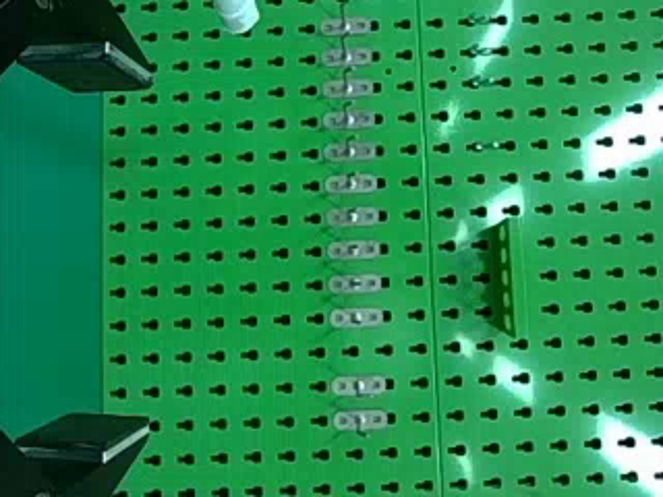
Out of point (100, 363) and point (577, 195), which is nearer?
point (577, 195)

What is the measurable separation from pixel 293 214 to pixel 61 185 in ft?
1.035

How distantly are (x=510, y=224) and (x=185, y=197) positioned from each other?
18.95 inches

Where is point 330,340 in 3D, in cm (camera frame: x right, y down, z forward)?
(0.0, 13.7, 66.7)

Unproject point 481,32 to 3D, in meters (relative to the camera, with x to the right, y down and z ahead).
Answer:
(0.234, -0.337, 0.679)

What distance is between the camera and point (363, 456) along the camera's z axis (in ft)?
2.136

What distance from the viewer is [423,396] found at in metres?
0.648

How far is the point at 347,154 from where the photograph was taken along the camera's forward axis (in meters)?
0.684

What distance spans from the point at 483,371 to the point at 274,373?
31.0cm

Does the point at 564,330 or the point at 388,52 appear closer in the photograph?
the point at 564,330

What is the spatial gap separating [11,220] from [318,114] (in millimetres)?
421

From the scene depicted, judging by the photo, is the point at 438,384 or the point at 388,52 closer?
the point at 438,384

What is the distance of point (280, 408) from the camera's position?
0.667 metres

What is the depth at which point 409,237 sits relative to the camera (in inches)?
26.25

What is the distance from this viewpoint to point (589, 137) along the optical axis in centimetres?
65.1

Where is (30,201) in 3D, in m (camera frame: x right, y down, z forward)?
(-0.374, -0.058, 0.584)

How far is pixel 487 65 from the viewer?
67.4 centimetres

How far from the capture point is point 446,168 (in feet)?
2.194

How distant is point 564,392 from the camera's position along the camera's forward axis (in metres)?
0.629

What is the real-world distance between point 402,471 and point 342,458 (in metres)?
0.090

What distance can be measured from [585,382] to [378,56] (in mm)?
585
